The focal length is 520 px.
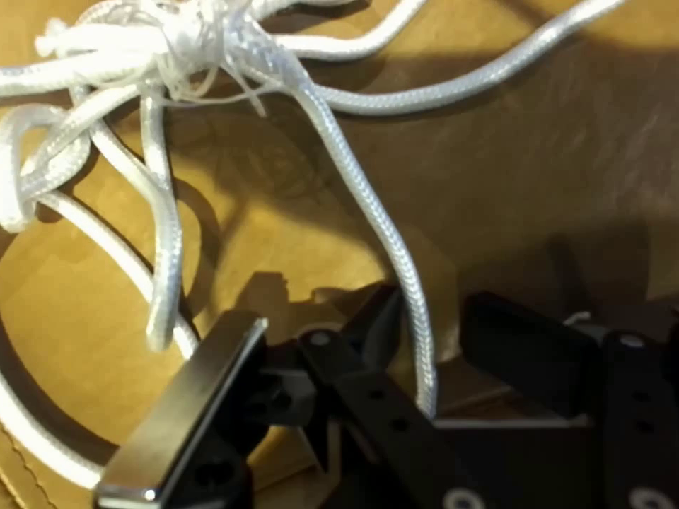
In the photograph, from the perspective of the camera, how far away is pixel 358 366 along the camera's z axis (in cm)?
10.6

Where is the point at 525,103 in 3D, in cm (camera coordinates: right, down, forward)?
(5.5, -4.5, 15.3)

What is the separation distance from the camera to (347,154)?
148 mm

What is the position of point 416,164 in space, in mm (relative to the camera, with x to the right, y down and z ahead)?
(24, -27, 158)

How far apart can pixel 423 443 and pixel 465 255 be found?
89 mm

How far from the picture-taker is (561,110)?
15.2cm

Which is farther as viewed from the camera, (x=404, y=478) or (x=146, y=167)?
(x=146, y=167)

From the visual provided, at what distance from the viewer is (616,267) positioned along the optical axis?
0.159 m

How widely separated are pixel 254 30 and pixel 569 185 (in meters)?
0.102

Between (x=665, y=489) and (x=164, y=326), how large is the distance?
12.6 centimetres

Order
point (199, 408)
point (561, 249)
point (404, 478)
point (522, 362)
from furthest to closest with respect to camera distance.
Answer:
1. point (561, 249)
2. point (522, 362)
3. point (199, 408)
4. point (404, 478)

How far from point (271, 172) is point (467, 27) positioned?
7.1 centimetres

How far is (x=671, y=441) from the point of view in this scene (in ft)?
0.262

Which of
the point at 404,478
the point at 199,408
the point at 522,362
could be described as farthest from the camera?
the point at 522,362

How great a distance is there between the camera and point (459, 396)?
163mm

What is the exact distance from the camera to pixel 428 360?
156 mm

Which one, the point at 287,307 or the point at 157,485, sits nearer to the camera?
the point at 157,485

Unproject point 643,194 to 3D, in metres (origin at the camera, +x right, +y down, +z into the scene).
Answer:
(0.091, -0.018, 0.155)

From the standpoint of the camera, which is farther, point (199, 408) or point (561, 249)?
point (561, 249)

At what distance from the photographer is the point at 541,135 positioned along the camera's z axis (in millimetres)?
154

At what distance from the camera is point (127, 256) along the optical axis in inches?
6.23

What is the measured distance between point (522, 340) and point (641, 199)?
0.061 meters

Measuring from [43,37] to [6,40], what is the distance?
0.65 inches
